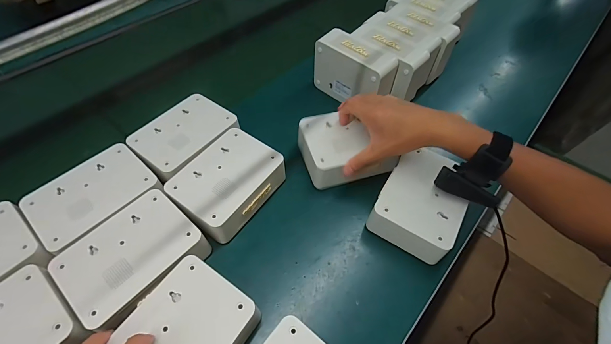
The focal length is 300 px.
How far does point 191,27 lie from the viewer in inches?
30.84

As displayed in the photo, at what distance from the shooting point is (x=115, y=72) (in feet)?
2.329

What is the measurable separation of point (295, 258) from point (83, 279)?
0.238 m

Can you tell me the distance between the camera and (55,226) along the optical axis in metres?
0.353

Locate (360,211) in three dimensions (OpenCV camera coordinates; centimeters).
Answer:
(7.8, 5.6, 42.4)

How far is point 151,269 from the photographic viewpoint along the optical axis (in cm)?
32.9

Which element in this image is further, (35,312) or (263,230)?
(263,230)

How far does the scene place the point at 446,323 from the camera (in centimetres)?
75.9

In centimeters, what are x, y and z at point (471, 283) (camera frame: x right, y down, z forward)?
(40.9, 27.4, 72.8)

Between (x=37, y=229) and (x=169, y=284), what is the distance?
17.9 centimetres

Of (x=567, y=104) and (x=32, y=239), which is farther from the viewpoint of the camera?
(x=567, y=104)

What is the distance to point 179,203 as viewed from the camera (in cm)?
37.7

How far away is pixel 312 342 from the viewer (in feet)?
0.960

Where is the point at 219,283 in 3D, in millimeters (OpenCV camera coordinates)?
(-94, 121, 322)

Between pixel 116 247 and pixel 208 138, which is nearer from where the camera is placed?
pixel 116 247

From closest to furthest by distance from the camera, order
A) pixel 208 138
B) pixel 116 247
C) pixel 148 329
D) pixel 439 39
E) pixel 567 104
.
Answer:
pixel 148 329 < pixel 116 247 < pixel 208 138 < pixel 439 39 < pixel 567 104

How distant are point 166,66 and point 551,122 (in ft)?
4.403

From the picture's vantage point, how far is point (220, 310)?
30.8 cm

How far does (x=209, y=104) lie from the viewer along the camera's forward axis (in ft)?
1.567

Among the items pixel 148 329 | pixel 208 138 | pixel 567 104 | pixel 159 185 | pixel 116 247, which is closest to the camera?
pixel 148 329

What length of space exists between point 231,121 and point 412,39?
0.341 meters

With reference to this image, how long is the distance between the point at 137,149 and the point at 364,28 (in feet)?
1.402

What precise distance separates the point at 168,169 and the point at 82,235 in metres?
0.122
